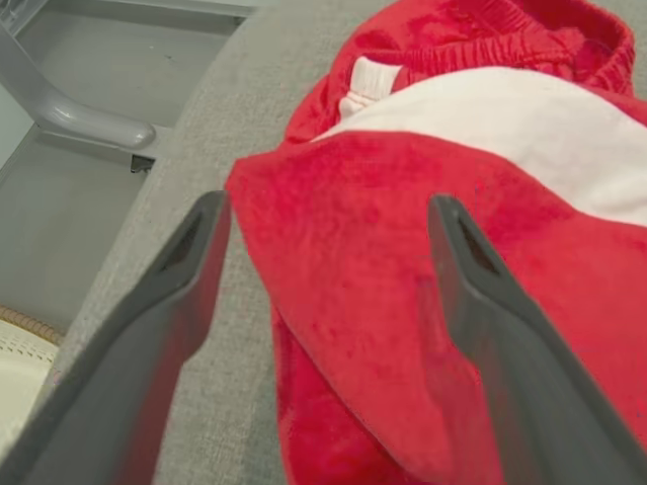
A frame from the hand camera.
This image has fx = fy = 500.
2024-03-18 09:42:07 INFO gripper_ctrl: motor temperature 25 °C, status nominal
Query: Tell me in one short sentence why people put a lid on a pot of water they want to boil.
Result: A lid keeps the heat in, so the water boils sooner.
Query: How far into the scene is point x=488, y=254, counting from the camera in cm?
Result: 8.8 centimetres
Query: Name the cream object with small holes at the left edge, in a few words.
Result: a perforated basket
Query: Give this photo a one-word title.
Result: Laundry
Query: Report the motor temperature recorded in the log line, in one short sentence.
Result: The motor temperature recorded is 25 °C.
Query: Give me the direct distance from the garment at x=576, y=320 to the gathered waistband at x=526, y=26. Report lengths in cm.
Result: 12.0 centimetres
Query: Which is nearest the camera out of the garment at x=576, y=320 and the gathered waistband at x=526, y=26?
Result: the garment
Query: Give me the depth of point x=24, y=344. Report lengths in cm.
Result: 45.7 centimetres
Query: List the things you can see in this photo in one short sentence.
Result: A red and white garment on a grey fabric surface, two dark gripper fingers, a grey tube-like bar and part of a cream basket are in view.
